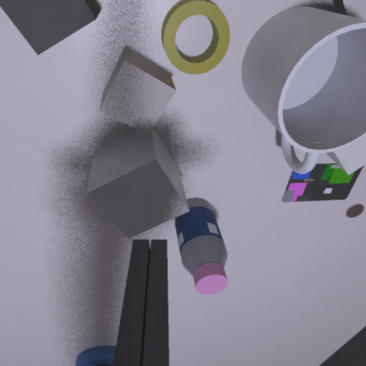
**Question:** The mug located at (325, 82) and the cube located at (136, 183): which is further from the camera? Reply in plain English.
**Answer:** Between the mug located at (325, 82) and the cube located at (136, 183), the one lying at greater depth is the mug.

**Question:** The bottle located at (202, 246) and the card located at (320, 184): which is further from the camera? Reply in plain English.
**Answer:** Between the bottle located at (202, 246) and the card located at (320, 184), the one lying at greater depth is the card.

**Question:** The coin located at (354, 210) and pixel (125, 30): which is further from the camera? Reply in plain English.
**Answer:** Between the coin located at (354, 210) and pixel (125, 30), the one lying at greater depth is the coin located at (354, 210).

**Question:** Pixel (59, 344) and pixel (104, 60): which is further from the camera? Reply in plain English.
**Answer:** Between pixel (59, 344) and pixel (104, 60), the one lying at greater depth is pixel (59, 344).

